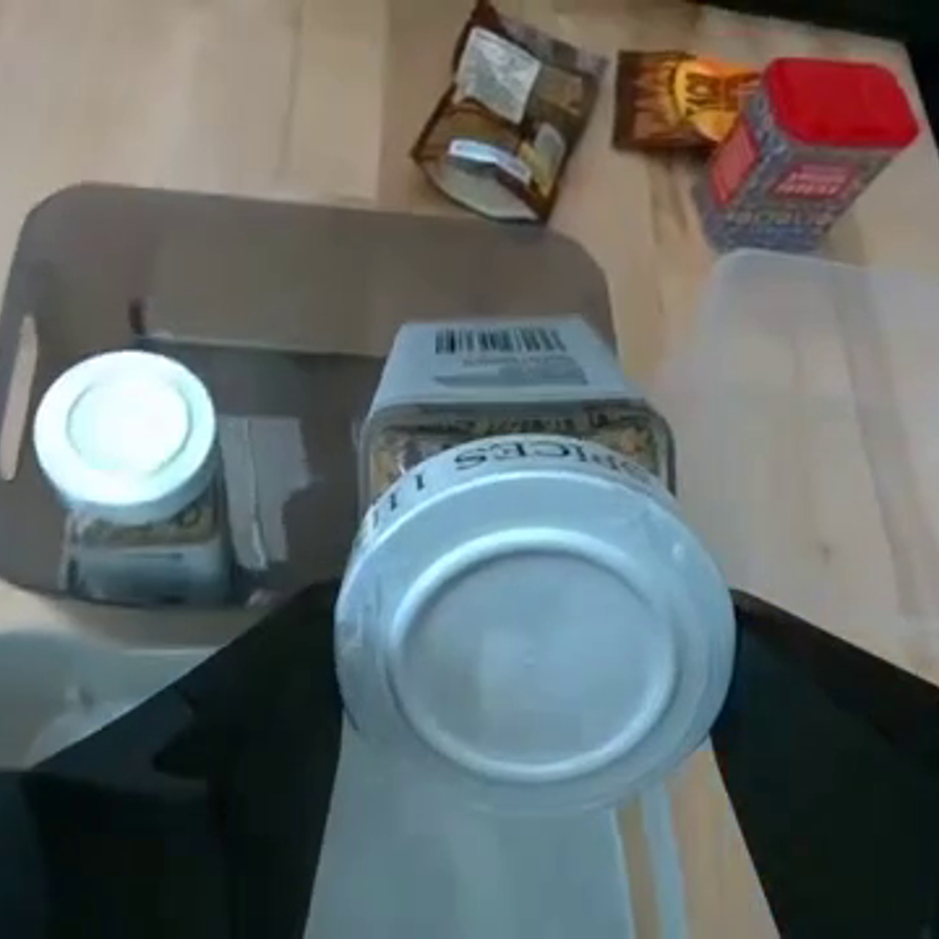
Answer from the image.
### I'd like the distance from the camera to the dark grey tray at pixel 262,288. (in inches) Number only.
14.7

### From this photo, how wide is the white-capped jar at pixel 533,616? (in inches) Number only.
1.7

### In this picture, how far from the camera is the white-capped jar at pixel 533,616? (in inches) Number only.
3.6

